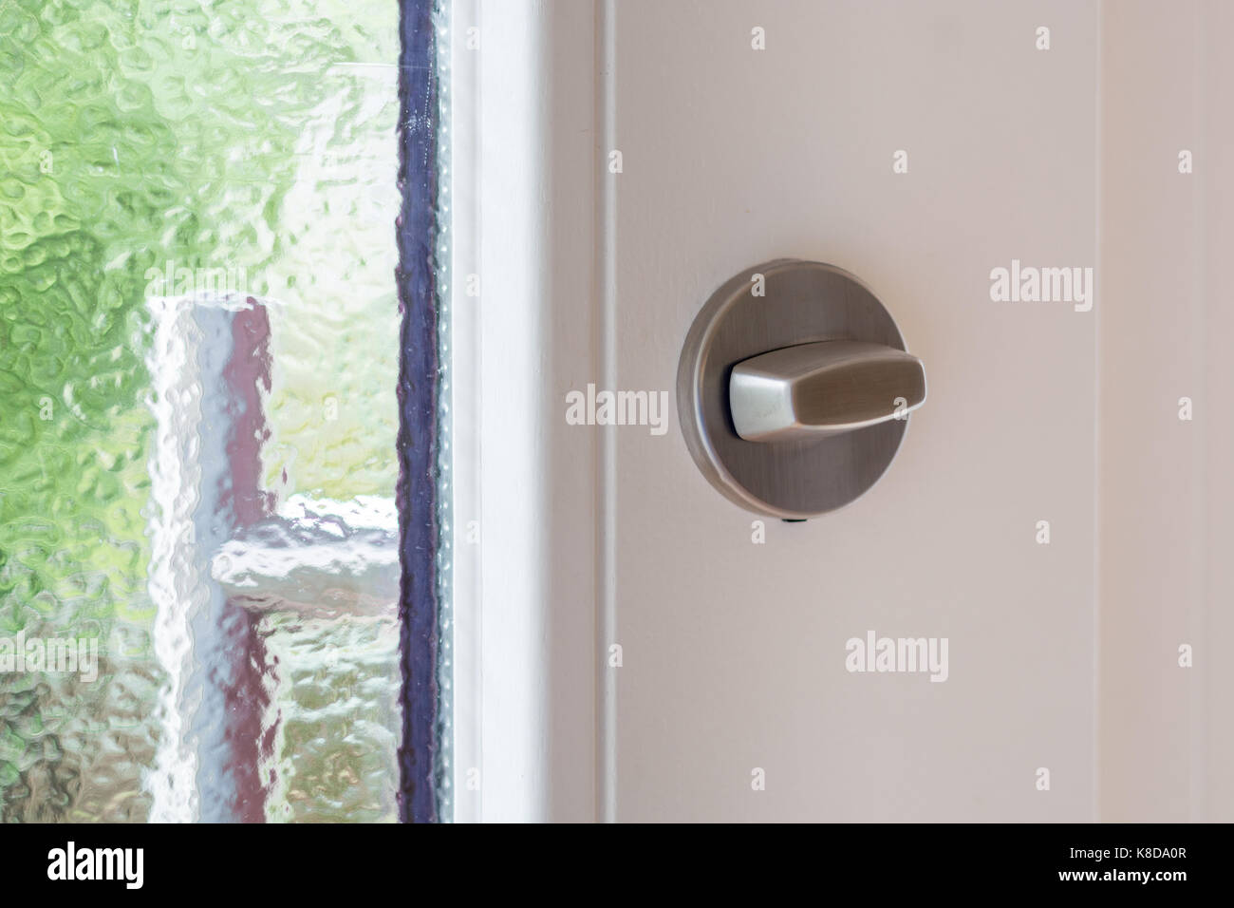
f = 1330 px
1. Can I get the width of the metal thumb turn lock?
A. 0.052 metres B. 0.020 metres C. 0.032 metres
A
